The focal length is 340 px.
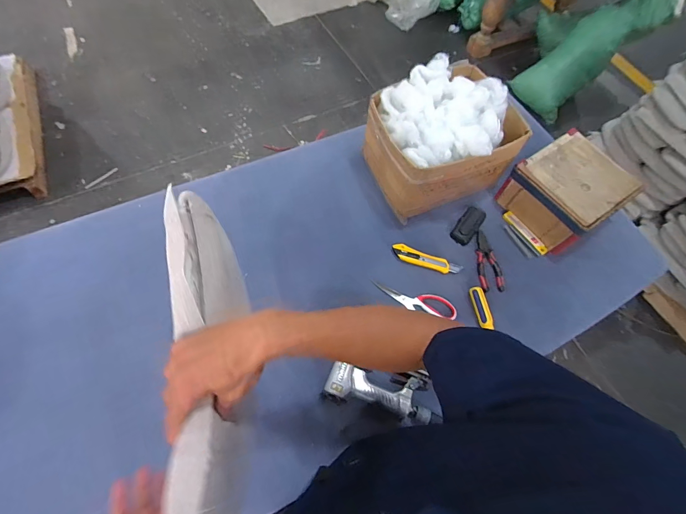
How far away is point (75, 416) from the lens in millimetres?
665

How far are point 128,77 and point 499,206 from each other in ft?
7.72

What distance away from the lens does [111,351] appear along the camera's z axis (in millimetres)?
716

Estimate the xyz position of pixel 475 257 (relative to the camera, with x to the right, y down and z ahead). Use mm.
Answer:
(319, 2, 826)

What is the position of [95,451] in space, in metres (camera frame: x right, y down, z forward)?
(-0.471, 0.371, 0.653)

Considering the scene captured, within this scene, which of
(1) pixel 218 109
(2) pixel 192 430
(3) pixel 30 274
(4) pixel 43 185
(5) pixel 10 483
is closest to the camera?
(2) pixel 192 430

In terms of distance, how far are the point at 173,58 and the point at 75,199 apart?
114.7cm

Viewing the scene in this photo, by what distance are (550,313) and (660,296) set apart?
97.7 cm

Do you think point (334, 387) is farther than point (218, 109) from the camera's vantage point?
No

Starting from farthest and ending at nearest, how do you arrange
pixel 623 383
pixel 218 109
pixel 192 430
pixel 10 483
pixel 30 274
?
1. pixel 218 109
2. pixel 623 383
3. pixel 30 274
4. pixel 10 483
5. pixel 192 430

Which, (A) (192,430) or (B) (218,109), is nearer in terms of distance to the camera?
(A) (192,430)

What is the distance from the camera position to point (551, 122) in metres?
2.12

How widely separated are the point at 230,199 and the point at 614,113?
2.30m

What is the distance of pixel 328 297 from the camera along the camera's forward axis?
0.77m

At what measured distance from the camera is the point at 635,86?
1.89 meters

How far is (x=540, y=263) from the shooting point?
0.81 metres

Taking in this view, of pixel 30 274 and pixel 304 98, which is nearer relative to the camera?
pixel 30 274

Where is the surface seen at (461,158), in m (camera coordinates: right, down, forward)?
(0.251, -0.210, 0.728)

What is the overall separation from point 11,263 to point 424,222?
95.9cm

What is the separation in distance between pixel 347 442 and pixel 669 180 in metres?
1.49

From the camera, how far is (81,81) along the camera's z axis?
212.0cm

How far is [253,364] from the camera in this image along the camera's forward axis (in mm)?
344

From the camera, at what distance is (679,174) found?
4.037 ft
